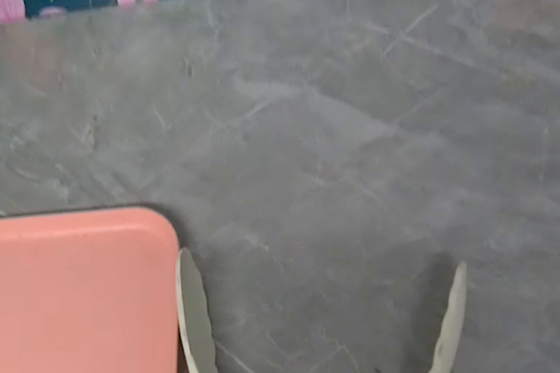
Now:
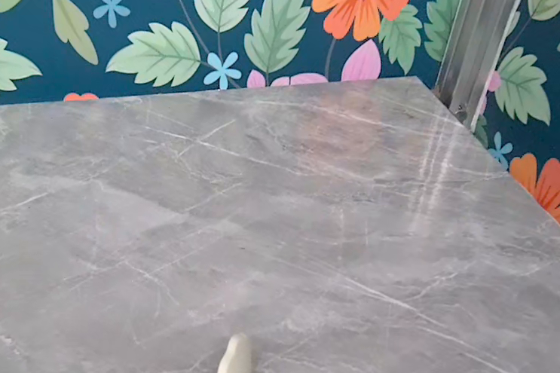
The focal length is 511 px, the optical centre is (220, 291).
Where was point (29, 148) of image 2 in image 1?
[242, 48]
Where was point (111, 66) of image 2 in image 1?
out of view
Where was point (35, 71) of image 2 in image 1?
out of view
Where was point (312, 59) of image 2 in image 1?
out of view
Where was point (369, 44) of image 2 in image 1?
out of view
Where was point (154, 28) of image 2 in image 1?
out of view
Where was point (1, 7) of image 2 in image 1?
out of view
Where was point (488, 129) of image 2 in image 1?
out of view
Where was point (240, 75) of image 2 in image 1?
out of view
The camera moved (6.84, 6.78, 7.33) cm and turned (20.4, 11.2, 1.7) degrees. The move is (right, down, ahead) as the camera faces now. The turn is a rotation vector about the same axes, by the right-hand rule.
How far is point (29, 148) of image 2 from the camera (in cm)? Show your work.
Same point in image 1: (242, 48)
Lens distortion: small, but non-square pixels can throw off triangulation
Depth ≈ 36.5 cm
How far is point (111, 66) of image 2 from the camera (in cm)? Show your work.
Same point in image 1: out of view, so can't triangulate
Depth ≈ 42.9 cm
